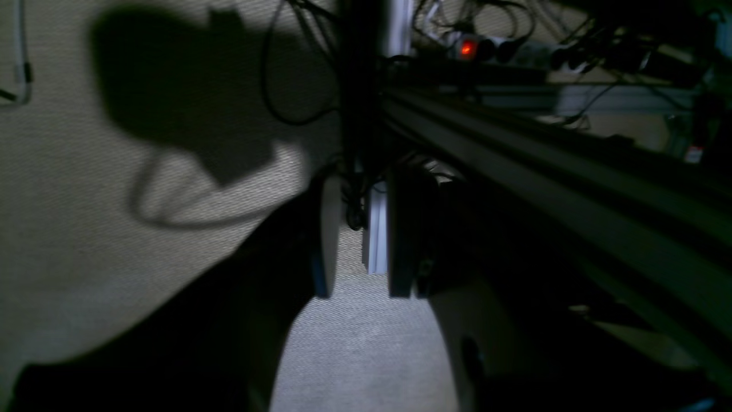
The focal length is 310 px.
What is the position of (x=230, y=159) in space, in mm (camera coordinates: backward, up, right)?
(-634, 102, -290)

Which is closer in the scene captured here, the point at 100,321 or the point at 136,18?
the point at 136,18

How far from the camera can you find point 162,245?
0.677 meters

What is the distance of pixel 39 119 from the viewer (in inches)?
21.59

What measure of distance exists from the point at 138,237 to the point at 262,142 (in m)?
0.342

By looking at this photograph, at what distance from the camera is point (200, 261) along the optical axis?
27.80 inches

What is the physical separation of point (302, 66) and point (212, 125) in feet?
0.688

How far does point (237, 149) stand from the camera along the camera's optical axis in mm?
628

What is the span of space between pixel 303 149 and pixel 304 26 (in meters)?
0.227

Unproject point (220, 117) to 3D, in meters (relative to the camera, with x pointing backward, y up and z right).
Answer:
(-0.600, 0.178, -0.294)

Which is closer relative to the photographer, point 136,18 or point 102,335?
point 136,18

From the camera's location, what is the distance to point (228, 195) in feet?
2.170

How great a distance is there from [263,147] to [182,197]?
19.9 cm

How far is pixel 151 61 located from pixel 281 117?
238 mm

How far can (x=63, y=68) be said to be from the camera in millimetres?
527

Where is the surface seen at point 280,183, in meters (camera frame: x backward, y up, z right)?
(-0.671, 0.055, -0.198)

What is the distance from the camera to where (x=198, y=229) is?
678 millimetres

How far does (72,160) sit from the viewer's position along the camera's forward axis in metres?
0.584

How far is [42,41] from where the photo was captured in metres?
0.507

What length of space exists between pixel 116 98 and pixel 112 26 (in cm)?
11.9
